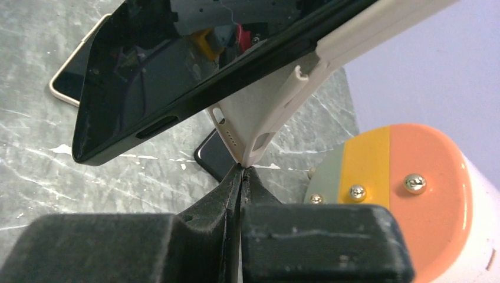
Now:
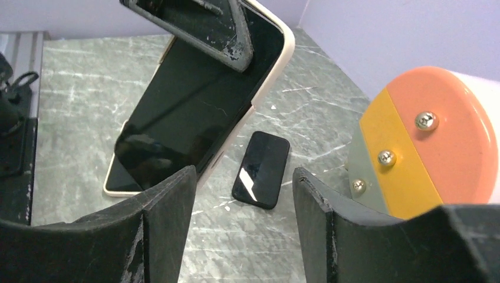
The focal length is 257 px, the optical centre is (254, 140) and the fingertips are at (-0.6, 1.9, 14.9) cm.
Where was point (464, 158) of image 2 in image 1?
[430, 235]
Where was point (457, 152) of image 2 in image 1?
[427, 227]
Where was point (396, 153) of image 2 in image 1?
[368, 193]
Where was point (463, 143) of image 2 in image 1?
[437, 222]
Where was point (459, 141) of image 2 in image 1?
[434, 218]
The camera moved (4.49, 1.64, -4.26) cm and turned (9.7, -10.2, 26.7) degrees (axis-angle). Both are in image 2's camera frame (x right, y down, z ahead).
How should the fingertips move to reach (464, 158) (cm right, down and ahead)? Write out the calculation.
In image 1: (430, 235)
Lens distortion: small
Without the rotation = (430, 235) rotated by (-9.7, 10.2, -26.7) degrees = (563, 182)
Shift in x = 563 - 464 = 99 px
Pixels from centre = 563 - 254 = 309 px
Depth = (focal length * move right - pixels from centre * move ahead) / shift = (257 * 4.49 - 309 * (-4.26)) / 99 = (1153.93 - (-1316.34)) / 99 = 2470.27 / 99 = 25.0 cm
Right of the camera ~ 20.7 cm
Down from the camera ~ 1.8 cm
From the fingertips = (right, down, depth) - fingertips = (20.7, 1.8, 25.0) - (-0.6, 1.9, 14.9) = (21.3, -0.1, 10.1) cm
Would closing now pinch that exact spot? no
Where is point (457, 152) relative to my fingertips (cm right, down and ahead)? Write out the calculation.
In image 1: (427, 227)
Lens distortion: small
Without the rotation = (427, 227) rotated by (-9.7, 10.2, -26.7) degrees = (553, 175)
Shift in x = 553 - 457 = 96 px
Pixels from centre = 553 - 254 = 299 px
Depth = (focal length * move right - pixels from centre * move ahead) / shift = (257 * 4.49 - 299 * (-4.26)) / 96 = (1153.93 - (-1273.74)) / 96 = 2427.67 / 96 = 25.3 cm
Right of the camera ~ 20.3 cm
Down from the camera ~ 1.3 cm
From the fingertips = (right, down, depth) - fingertips = (20.3, 1.3, 25.3) - (-0.6, 1.9, 14.9) = (20.9, -0.6, 10.4) cm
Would closing now pinch that exact spot? no
